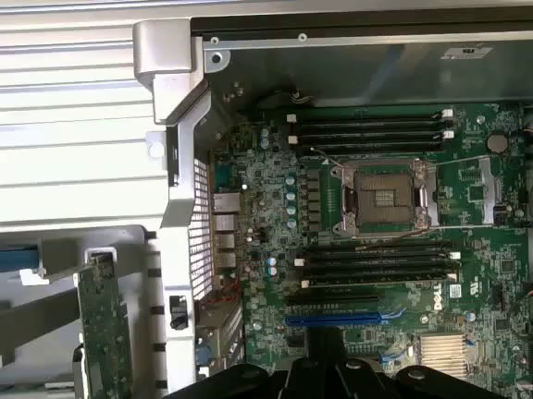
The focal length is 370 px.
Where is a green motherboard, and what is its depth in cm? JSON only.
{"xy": [442, 258], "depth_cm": 35.0}
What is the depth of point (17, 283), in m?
0.374
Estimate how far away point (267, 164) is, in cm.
35.4
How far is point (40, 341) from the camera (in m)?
0.374
